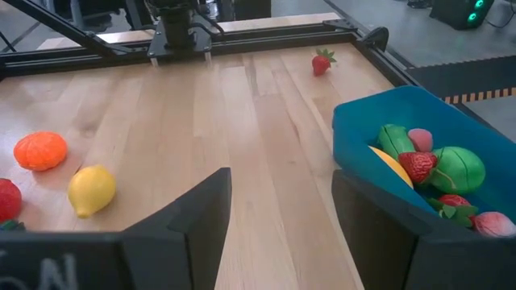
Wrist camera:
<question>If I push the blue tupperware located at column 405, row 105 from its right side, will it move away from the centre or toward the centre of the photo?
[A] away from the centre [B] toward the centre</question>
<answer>B</answer>
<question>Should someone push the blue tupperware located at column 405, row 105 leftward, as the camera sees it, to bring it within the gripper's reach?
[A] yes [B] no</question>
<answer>A</answer>
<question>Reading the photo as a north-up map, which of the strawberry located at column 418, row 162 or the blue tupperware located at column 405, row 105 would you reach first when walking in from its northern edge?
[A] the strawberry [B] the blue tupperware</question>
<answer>B</answer>
